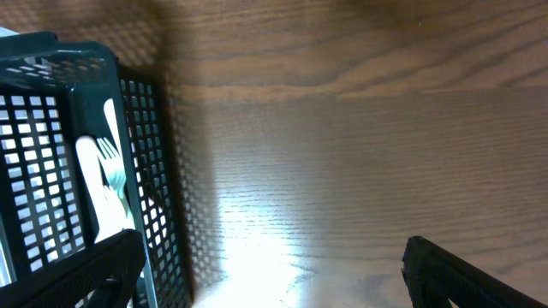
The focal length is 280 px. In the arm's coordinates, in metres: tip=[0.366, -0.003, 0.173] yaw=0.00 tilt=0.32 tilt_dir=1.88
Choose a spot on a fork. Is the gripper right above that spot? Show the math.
Fork: pixel (109, 155)
Where the gripper would land: (291, 165)
Offset right in the picture ≈ -0.188 m
Offset up in the picture ≈ 0.008 m
Picture right, in the arm's axes = (cos(yaw), sin(yaw)) = (cos(0.00), sin(0.00)) = (1.000, 0.000)
Picture up, in the arm's axes = (-sin(yaw), cos(yaw)) = (0.000, 1.000)
Move = offset right × picture right + offset up × picture up = -0.188 × (1.000, 0.000) + 0.008 × (0.000, 1.000) = (-0.188, 0.008) m
New position = tip + move = (0.366, -0.003) + (-0.188, 0.008) = (0.178, 0.005) m
Distance to move = √((-0.188)² + 0.008²) = 0.188 m
Lined up (within 0.02 m)? 0.188 ≥ 0.02, so no
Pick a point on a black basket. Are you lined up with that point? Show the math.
Black basket: pixel (62, 76)
Where the gripper would land: (291, 165)
Offset right in the picture ≈ -0.209 m
Offset up in the picture ≈ 0.084 m
Picture right, in the arm's axes = (cos(yaw), sin(yaw)) = (cos(0.00), sin(0.00)) = (1.000, 0.000)
Picture up, in the arm's axes = (-sin(yaw), cos(yaw)) = (0.000, 1.000)
Move = offset right × picture right + offset up × picture up = -0.209 × (1.000, 0.000) + 0.084 × (0.000, 1.000) = (-0.209, 0.084) m
New position = tip + move = (0.366, -0.003) + (-0.209, 0.084) = (0.157, 0.081) m
Distance to move = √((-0.209)² + 0.084²) = 0.225 m
Lined up (within 0.02 m)? 0.225 ≥ 0.02, so no
